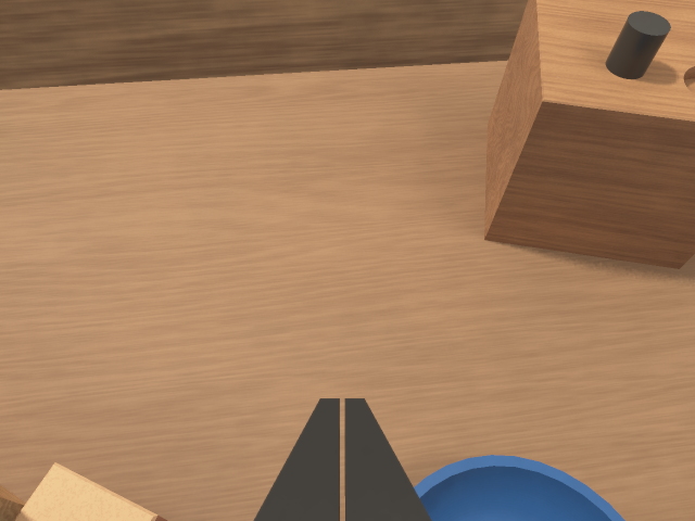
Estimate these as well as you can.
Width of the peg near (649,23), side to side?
roughly 0.012 meters

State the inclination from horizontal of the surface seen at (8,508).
roughly 90 degrees

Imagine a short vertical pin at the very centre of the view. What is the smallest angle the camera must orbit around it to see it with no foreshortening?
roughly 56 degrees

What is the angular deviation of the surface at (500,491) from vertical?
roughly 42 degrees

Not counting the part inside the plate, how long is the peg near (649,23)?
roughly 0.015 meters

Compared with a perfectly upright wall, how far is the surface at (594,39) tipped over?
roughly 90 degrees

